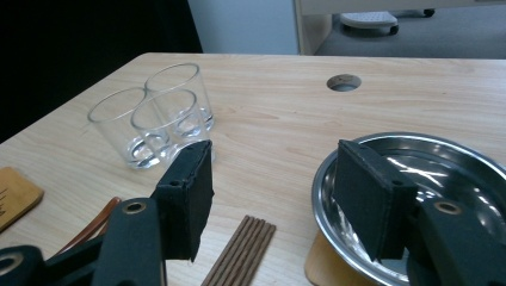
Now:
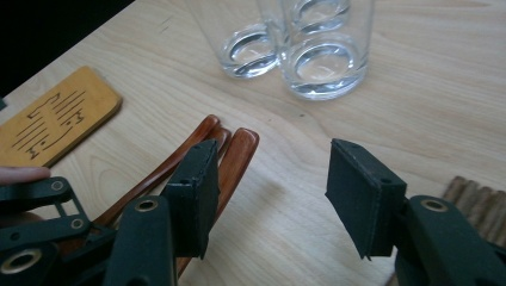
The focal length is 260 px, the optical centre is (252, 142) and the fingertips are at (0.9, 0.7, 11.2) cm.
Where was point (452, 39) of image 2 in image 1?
[259, 138]
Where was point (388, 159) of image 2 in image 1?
[218, 211]
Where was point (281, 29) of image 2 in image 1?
[161, 136]
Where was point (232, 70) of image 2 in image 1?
[134, 164]
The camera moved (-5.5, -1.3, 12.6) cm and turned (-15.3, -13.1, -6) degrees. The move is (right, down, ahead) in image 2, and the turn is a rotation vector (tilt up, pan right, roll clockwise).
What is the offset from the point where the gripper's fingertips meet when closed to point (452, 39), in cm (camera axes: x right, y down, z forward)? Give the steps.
In image 1: (259, 138)
Lens distortion: small
Corrected for the turn = (259, 138) rotated by (15.3, 13.1, 6) degrees = (326, 69)
Shift in x = 326 - 452 = -126 px
Pixels from centre = 326 - 252 = 74 px
Depth = (focal length * move right - pixels from centre * move ahead) / shift = (260 * (-5.5) - 74 * 12.6) / (-126) = (-1430 - 932.4) / (-126) = -2362.4 / (-126) = 18.7 cm
Right of the camera ≈ 14.6 cm
Down from the camera ≈ -7.5 cm
From the fingertips = (right, down, depth) - fingertips = (14.6, -7.5, 18.7) - (0.9, 0.7, 11.2) = (13.7, -8.2, 7.5) cm
If I closed now, would that point be between the fingertips? no
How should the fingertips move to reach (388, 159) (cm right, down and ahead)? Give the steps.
In image 1: (218, 211)
Lens distortion: small
Corrected for the turn = (218, 211) rotated by (15.3, 13.1, 6) degrees = (275, 139)
Shift in x = 275 - 388 = -113 px
Pixels from centre = 275 - 252 = 23 px
Depth = (focal length * move right - pixels from centre * move ahead) / shift = (260 * (-5.5) - 23 * 12.6) / (-113) = (-1430 - 289.8) / (-113) = -1719.8 / (-113) = 15.2 cm
Right of the camera = (x - centre x) * depth / focal length = (388 - 252) * 15.2 / 260 = 8.0 cm
Down from the camera = (y - centre y) * depth / focal length = (159 - 142) * 15.2 / 260 = 1.0 cm
From the fingertips = (right, down, depth) - fingertips = (8.0, 1.0, 15.2) - (0.9, 0.7, 11.2) = (7.1, 0.3, 4.0) cm
If I closed now, would that point be between the fingertips? no
